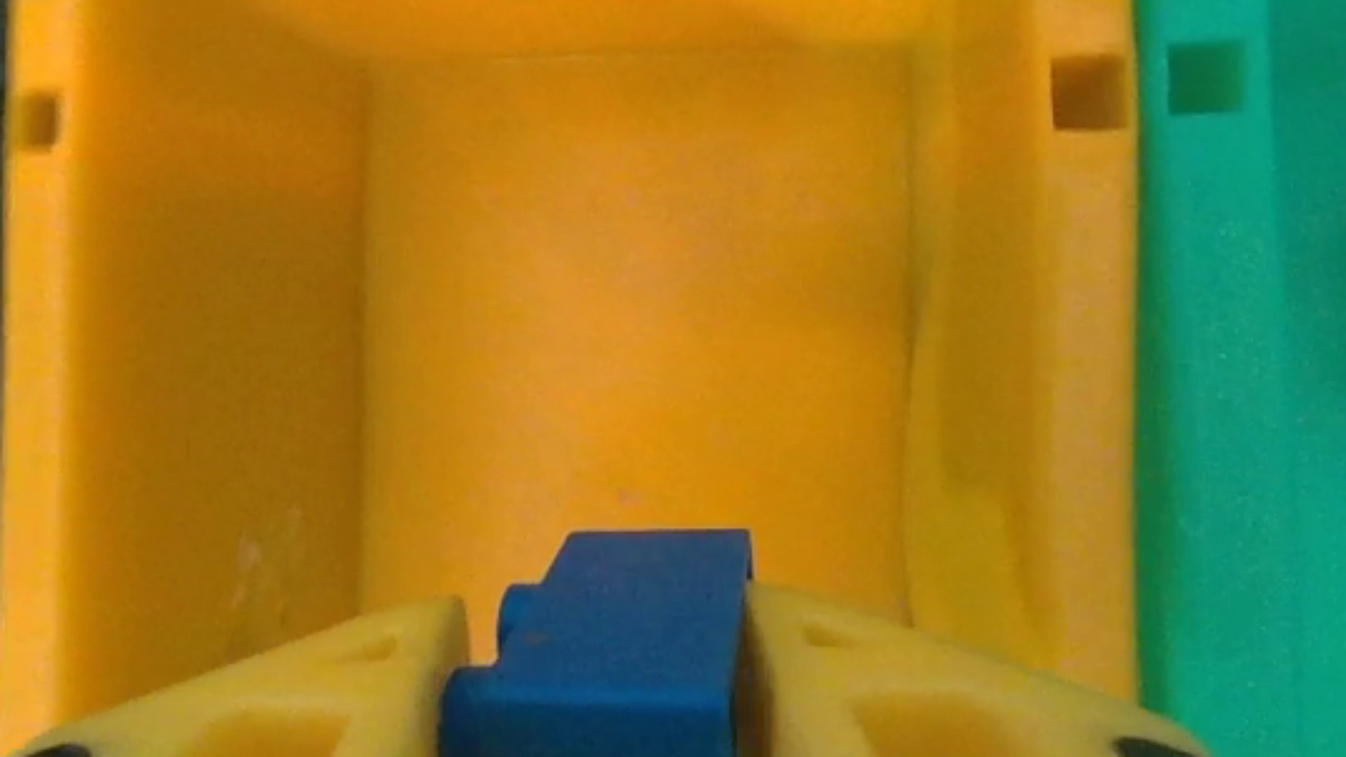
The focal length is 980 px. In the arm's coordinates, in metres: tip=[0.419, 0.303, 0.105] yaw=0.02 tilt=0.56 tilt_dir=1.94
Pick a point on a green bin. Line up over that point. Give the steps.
Green bin: pixel (1264, 297)
Going straight down, the gripper lands at: (600, 639)
Gap right in the picture ≈ 0.061 m
Gap up in the picture ≈ 0.031 m
Picture right, in the arm's axes = (cos(yaw), sin(yaw)) = (cos(0.02), sin(0.02)) = (1.000, 0.020)
Picture up, in the arm's axes = (-sin(yaw), cos(yaw)) = (-0.020, 1.000)
Move = gap right * picture right + gap up * picture up = 0.061 * (1.000, 0.020) + 0.031 * (-0.020, 1.000) = (0.060, 0.032) m
Goal = tip + move = (0.419, 0.303) + (0.060, 0.032) = (0.479, 0.335) m
Length of the move = sqrt(0.060^2 + 0.032^2) = 0.068 m
Lined up before the move (within 0.02 m)? 0.068 >= 0.02, so no
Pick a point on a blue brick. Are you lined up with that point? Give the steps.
Blue brick: pixel (625, 630)
Going straight down, the gripper lands at: (600, 639)
Gap right in the picture ≈ 0.004 m
Gap up in the picture ≈ 0.004 m
Picture right, in the arm's axes = (cos(yaw), sin(yaw)) = (cos(0.02), sin(0.02)) = (1.000, 0.020)
Picture up, in the arm's axes = (-sin(yaw), cos(yaw)) = (-0.020, 1.000)
Move = gap right * picture right + gap up * picture up = 0.004 * (1.000, 0.020) + 0.004 * (-0.020, 1.000) = (0.004, 0.004) m
Goal = tip + move = (0.419, 0.303) + (0.004, 0.004) = (0.423, 0.307) m
Length of the move = sqrt(0.004^2 + 0.004^2) = 0.006 m
Lined up (within 0.02 m)? 0.006 < 0.02, so yes
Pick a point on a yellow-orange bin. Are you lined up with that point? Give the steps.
Yellow-orange bin: pixel (637, 271)
Going straight down, the gripper lands at: (600, 639)
Gap right in the picture ≈ -0.009 m (measured parallel to the ground, though from here the point appears right of the landing spot)
Gap up in the picture ≈ 0.041 m
Picture right, in the arm's axes = (cos(yaw), sin(yaw)) = (cos(0.02), sin(0.02)) = (1.000, 0.020)
Picture up, in the arm's axes = (-sin(yaw), cos(yaw)) = (-0.020, 1.000)
Move = gap right * picture right + gap up * picture up = -0.009 * (1.000, 0.020) + 0.041 * (-0.020, 1.000) = (-0.010, 0.041) m
Goal = tip + move = (0.419, 0.303) + (-0.010, 0.041) = (0.409, 0.344) m
Length of the move = sqrt((-0.010)^2 + 0.041^2) = 0.042 m
Lined up (within 0.02 m)? 0.042 >= 0.02, so no
